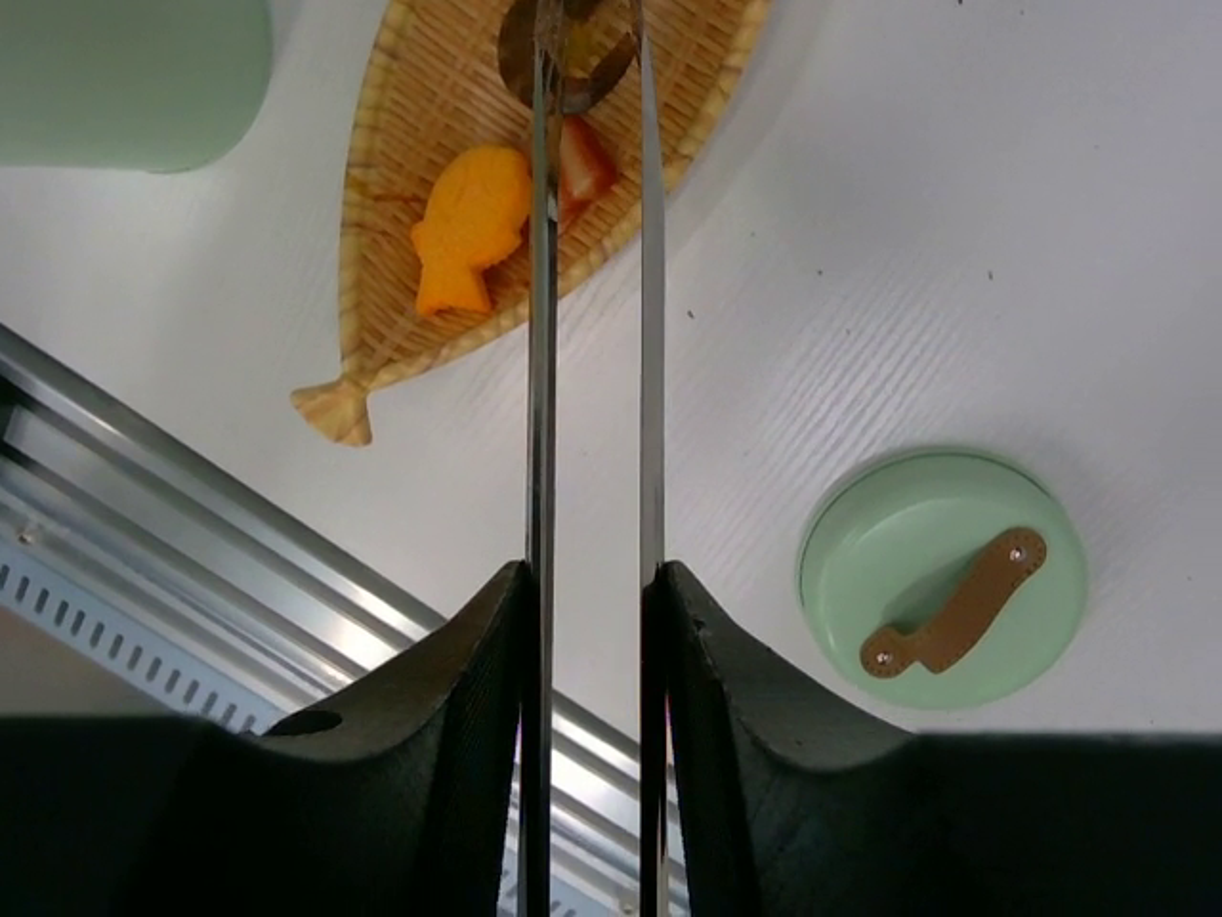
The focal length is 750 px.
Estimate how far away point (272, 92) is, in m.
0.278
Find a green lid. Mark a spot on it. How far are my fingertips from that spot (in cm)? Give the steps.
Where the fingertips would meet: at (592, 567), depth ≈ 14.9 cm
Green lid: at (892, 543), depth ≈ 28.2 cm
Forward = object depth - fingertip depth = 28.2 - 14.9 = 13.3 cm
Right of the fingertips ≈ 11.0 cm
Down from the fingertips ≈ 0.9 cm
Straight-line distance = sqrt(forward^2 + right^2 + down^2) = sqrt(13.3^2 + 11.0^2 + 0.9^2) = 17.3 cm
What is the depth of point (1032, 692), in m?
0.320
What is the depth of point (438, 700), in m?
0.079
